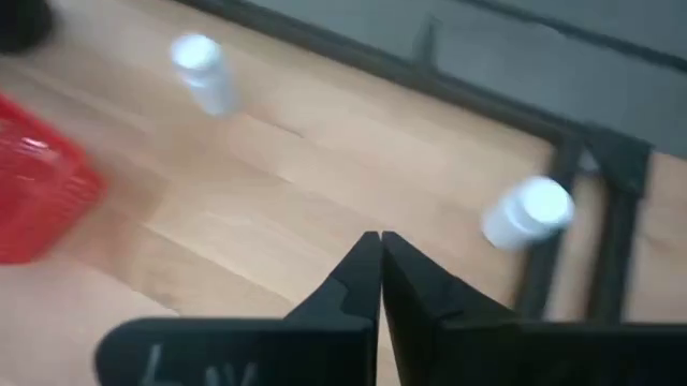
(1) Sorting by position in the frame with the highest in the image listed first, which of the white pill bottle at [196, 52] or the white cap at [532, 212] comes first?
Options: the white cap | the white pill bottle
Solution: the white pill bottle
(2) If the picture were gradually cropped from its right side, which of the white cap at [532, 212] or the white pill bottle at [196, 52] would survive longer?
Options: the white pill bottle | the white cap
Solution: the white pill bottle
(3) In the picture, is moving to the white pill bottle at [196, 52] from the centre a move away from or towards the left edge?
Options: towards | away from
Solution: towards
